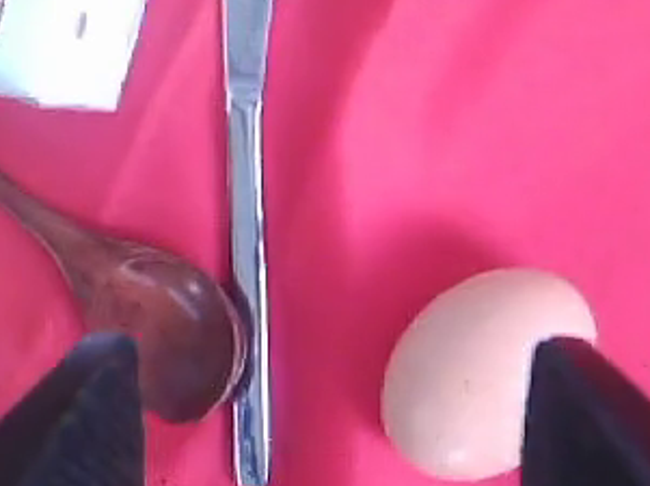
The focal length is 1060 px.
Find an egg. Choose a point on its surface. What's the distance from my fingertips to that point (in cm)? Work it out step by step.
Where the fingertips would meet: at (341, 417), depth: about 12.0 cm
Egg: at (454, 392), depth: about 24.2 cm
Forward = object depth - fingertip depth = 24.2 - 12.0 = 12.2 cm
Right of the fingertips: about 2.7 cm
Down from the fingertips: about 2.8 cm
Distance = sqrt(forward^2 + right^2 + down^2) = sqrt(12.2^2 + 2.7^2 + 2.8^2) = 12.8 cm
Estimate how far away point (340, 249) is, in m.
0.29
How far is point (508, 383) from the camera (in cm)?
23.9
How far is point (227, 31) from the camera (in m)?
0.30
